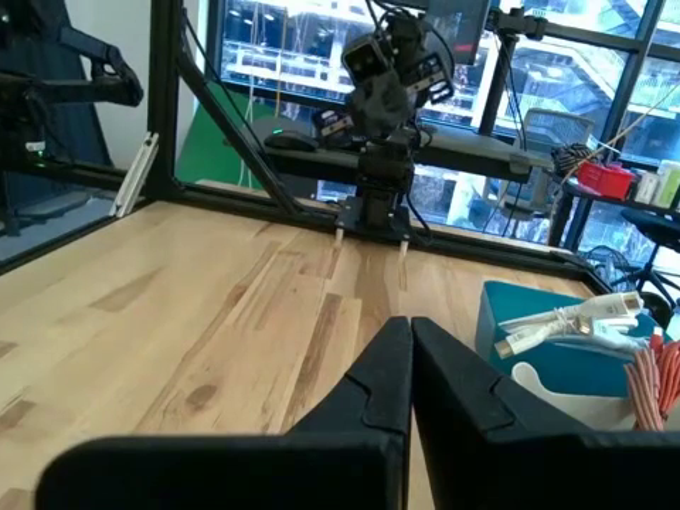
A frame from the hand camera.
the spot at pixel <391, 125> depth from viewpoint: 22.4 in
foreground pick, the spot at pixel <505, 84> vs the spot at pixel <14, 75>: the spot at pixel <14, 75>
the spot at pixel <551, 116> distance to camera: 129.2 in
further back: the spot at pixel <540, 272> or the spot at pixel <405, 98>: the spot at pixel <540, 272>
